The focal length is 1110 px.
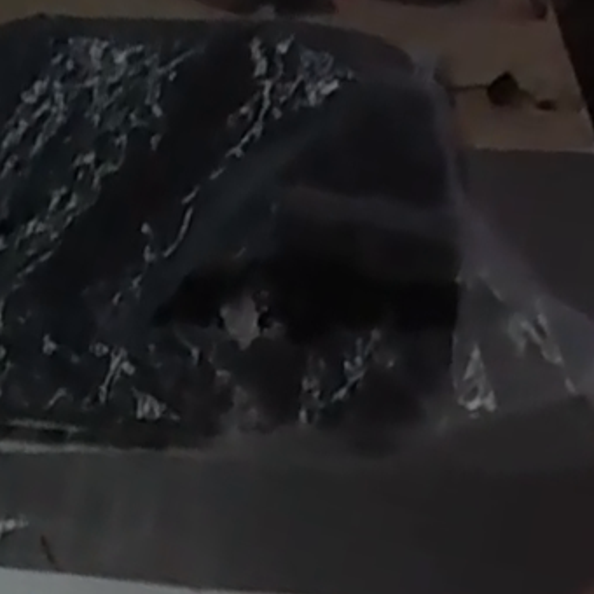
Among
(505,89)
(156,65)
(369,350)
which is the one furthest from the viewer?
(505,89)

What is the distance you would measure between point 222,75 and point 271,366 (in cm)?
16.4

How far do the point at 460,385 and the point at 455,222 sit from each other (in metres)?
0.078

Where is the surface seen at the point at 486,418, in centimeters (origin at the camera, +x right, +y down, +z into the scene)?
(7.2, 4.6, 43.5)

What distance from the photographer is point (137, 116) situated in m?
0.519

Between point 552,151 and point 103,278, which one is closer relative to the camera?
point 103,278

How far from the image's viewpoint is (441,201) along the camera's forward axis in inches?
19.44

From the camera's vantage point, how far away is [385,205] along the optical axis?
476mm

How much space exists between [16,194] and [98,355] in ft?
0.304

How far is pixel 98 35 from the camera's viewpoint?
550 millimetres

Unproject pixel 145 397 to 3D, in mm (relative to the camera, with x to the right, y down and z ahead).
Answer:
(-59, 39, 434)

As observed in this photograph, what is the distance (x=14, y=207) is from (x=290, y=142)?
12.8 centimetres

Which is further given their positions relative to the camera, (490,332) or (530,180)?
(530,180)

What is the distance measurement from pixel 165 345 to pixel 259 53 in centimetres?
18.4

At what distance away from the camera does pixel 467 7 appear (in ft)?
2.276

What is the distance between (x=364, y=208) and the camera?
1.542 ft

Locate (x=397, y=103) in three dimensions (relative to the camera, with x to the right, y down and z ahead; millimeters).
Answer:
(49, -94, 546)

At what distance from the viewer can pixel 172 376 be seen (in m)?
0.433

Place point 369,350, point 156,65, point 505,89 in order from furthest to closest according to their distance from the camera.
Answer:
1. point 505,89
2. point 156,65
3. point 369,350

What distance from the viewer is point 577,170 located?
1.845ft

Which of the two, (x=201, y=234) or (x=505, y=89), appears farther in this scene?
(x=505, y=89)

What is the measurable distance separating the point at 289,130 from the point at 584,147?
16.9 cm

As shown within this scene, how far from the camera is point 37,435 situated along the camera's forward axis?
1.450ft
